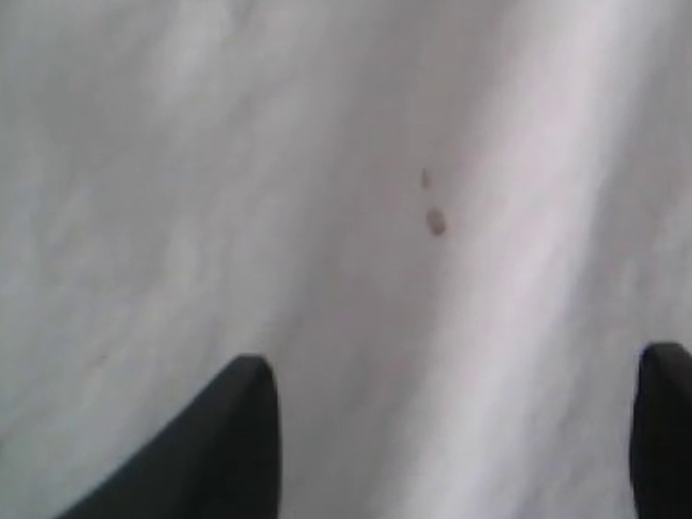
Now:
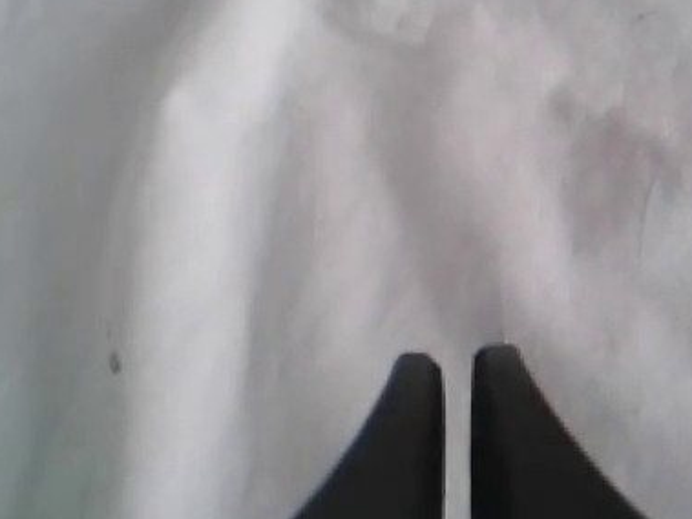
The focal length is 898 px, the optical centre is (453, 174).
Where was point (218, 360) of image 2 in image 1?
[556, 252]
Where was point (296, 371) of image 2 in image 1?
[660, 291]
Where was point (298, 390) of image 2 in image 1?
[660, 315]
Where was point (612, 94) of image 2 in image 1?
out of view
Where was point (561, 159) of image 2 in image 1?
out of view
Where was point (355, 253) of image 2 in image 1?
out of view
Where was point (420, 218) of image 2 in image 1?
out of view
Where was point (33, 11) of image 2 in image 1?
out of view
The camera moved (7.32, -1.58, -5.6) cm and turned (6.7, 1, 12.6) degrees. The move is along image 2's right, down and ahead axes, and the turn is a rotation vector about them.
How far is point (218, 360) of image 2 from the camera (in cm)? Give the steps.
Match in image 1: (556, 252)
Lens distortion: small
Corrected for the turn = (556, 252) rotated by (-6.7, -1, -12.6) degrees = (568, 335)
Shift in x = 568 - 218 = 350 px
Pixels from centre = 568 - 453 = 115 px
Depth = (focal length · move right - pixels from centre · move ahead) / shift = (898 · 7.32 - 115 · (-5.6)) / 350 = (6573.36 - (-644)) / 350 = 7217.36 / 350 = 20.6 cm
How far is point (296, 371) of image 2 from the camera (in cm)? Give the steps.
Match in image 1: (660, 291)
Lens distortion: small
Corrected for the turn = (660, 291) rotated by (-6.7, -1, -12.6) degrees = (680, 351)
Shift in x = 680 - 296 = 384 px
Pixels from centre = 680 - 453 = 227 px
Depth = (focal length · move right - pixels from centre · move ahead) / shift = (898 · 7.32 - 227 · (-5.6)) / 384 = (6573.36 - (-1271.2)) / 384 = 7844.56 / 384 = 20.4 cm
